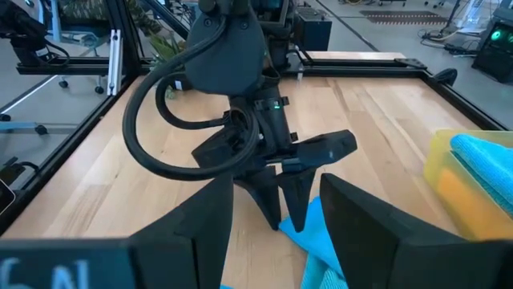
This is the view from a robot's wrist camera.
- how far left or right do the fingers have to go to be in line with the yellow bin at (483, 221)
Give it in metres.
- right by 0.231 m
- Robot, how far forward along the gripper's pointing direction is the towel at (323, 276) from your fingertips? Give it in metres.
- 0.102 m
- camera view, up or down, to get the fingers pointed at the yellow bin
- down
- How far should the hand move laterally to line up with the towel at (323, 276)? Give it in metres.
- right by 0.056 m
- How much farther forward along the tool axis is the yellow bin than the fingertips? Give it in metres.
- 0.132 m
